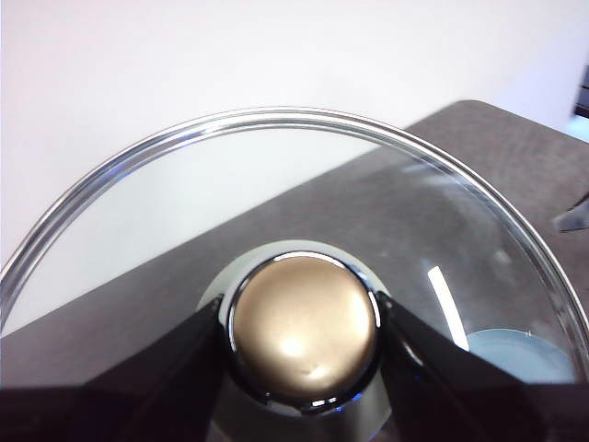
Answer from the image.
Is point (248,127) more remote from the camera than point (96,412)?
[A] No
[B] Yes
B
Is point (67,319) more remote from the camera than point (469,403)?
[A] No
[B] Yes
B
Is point (410,215) more remote from the camera than point (178,360)?
[A] No
[B] Yes
B
need distance point (96,412) to point (410,215)
[A] 2.258 meters
[B] 0.464 meters
[C] 0.787 meters
[D] 1.333 meters
C
How far is point (454,353) from where the picture was taken?
[A] 0.093 meters
[B] 0.063 meters
A
Straight-line distance, point (248,127) to point (469,403)?
[A] 0.099 meters
[B] 0.157 meters
B
How far off is point (178,360) from point (67,319)?
[A] 1.496 meters
[B] 2.974 meters
[C] 5.910 meters
[D] 0.753 meters
D
